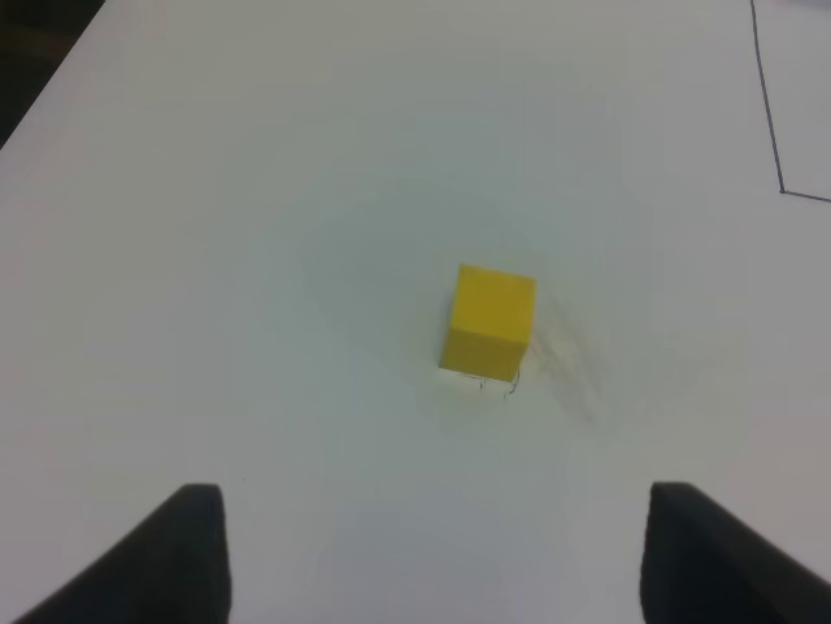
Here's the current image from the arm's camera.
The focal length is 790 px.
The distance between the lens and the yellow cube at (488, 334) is 360 millimeters.
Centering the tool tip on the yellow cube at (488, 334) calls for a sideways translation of 28 millimeters to the right.
